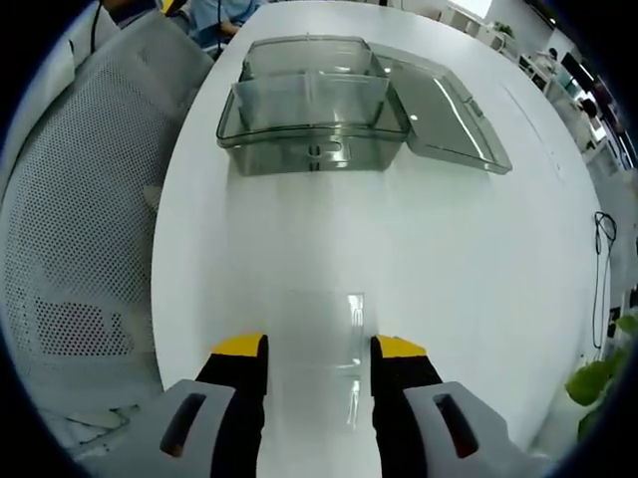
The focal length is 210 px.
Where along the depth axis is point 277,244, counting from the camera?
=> Around 13.3 centimeters
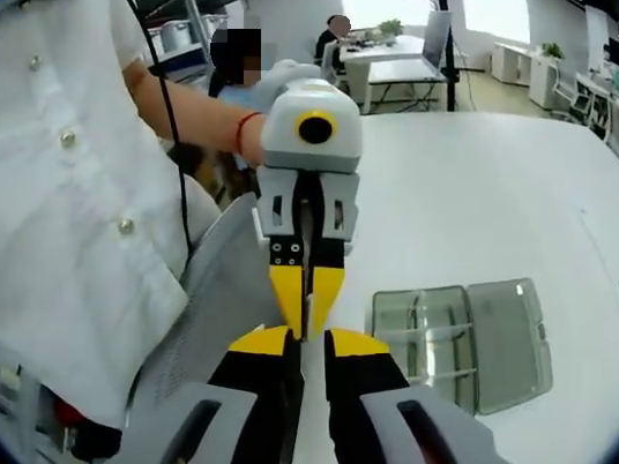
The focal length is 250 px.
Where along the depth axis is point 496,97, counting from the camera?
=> Around 229.7 centimeters
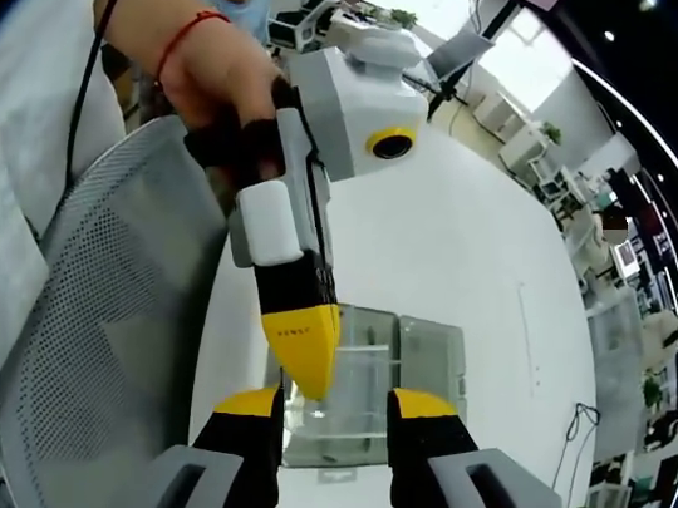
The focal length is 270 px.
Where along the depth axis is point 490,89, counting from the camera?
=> Around 360.3 centimeters
